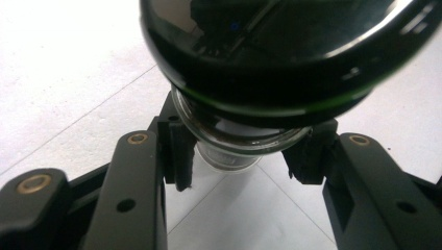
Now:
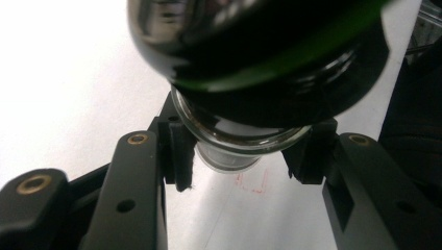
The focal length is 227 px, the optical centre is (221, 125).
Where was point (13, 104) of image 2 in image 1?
out of view
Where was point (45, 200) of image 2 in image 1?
on the gripper
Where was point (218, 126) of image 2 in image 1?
moved
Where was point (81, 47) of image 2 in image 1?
out of view
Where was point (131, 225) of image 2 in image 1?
on the gripper
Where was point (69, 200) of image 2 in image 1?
on the gripper
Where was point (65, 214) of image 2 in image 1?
on the gripper
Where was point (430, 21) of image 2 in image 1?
out of view
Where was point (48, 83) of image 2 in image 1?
out of view
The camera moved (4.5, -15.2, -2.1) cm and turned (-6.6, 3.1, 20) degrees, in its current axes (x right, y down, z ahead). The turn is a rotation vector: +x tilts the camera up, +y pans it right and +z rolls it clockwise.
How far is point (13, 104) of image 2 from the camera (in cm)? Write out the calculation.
Same point in image 1: out of view, so can't triangulate
Depth ≈ 20.3 cm
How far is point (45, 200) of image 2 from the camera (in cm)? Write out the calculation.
Same point in image 1: it moves with the camera, so can't triangulate
Depth ≈ 5.6 cm
